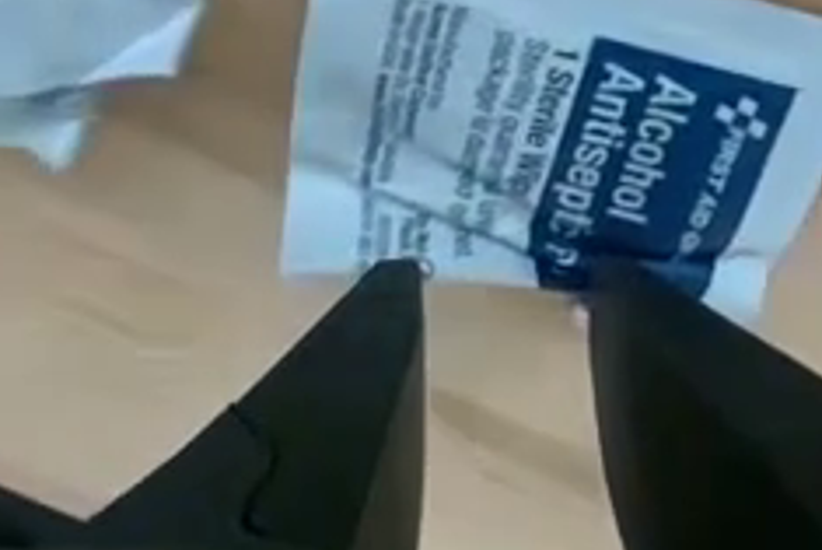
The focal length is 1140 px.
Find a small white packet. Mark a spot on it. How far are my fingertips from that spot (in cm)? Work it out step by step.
Where the fingertips would meet: pixel (536, 320), depth ~ 10.9 cm
Small white packet: pixel (564, 113), depth ~ 10.7 cm
Ahead = object depth - fingertip depth = 10.7 - 10.9 = -0.2 cm
Right of the fingertips ~ 0.2 cm
Down from the fingertips ~ -2.0 cm
Straight-line distance = sqrt(ahead**2 + right**2 + down**2) = sqrt((-0.2)**2 + 0.2**2 + (-2.0)**2) = 2.0 cm
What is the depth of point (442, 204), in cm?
11.6
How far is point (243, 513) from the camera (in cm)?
6.1
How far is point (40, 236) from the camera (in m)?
0.13
